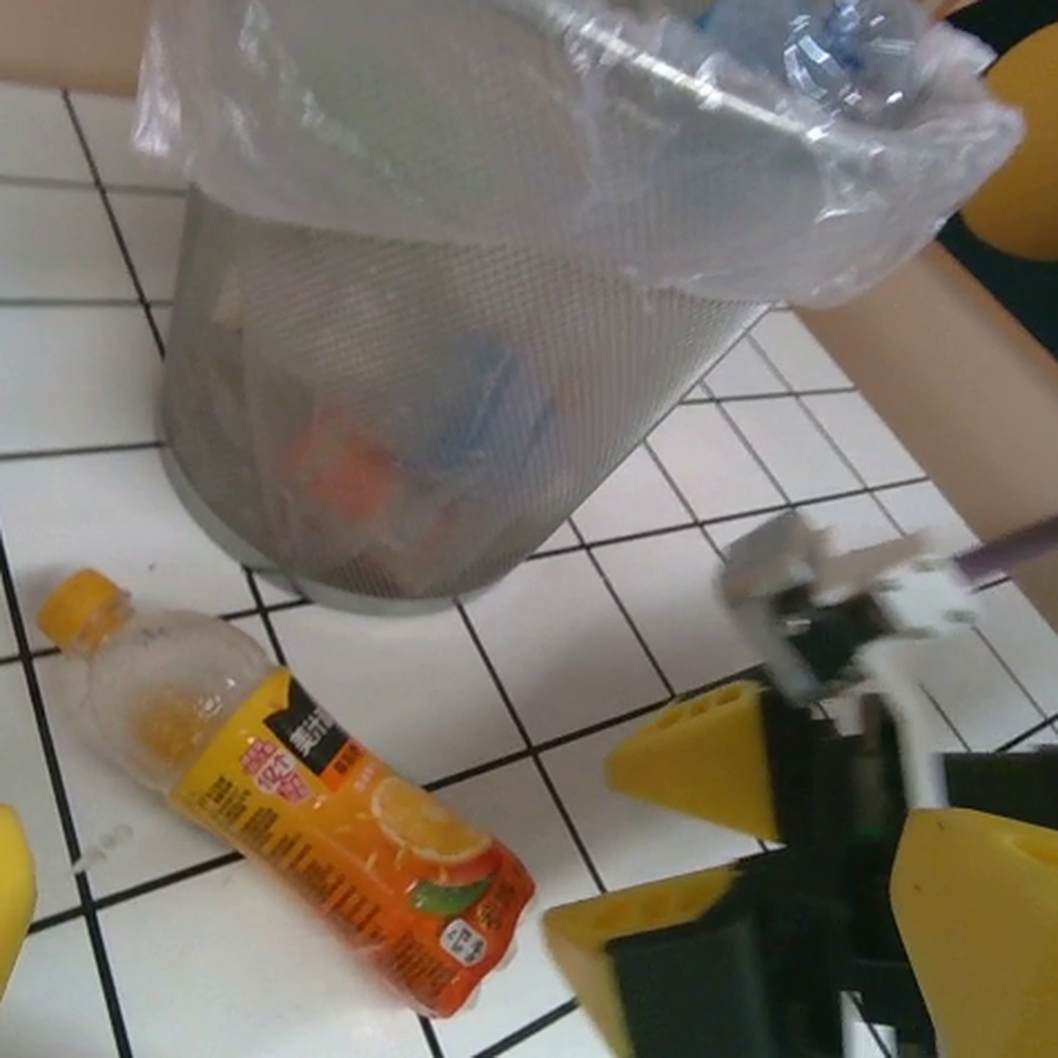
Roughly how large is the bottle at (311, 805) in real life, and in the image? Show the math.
True size ≈ 20.3 cm
Edges: (51, 593), (500, 959)
Size in pixels = sqrt((500 - 51)^2 + (959 - 593)^2) = 579 px
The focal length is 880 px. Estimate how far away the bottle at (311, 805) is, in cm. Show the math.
Distance from the camera = focal length * true size / size in pixels = 880 * 20.3 / 579 = 30.9 cm
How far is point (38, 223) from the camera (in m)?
0.485
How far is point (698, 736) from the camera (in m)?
0.300
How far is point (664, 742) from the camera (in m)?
0.305
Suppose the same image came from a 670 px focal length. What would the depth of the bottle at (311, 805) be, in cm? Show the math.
Distance from the camera = focal length * true size / size in pixels = 670 * 20.3 / 579 = 23.5 cm
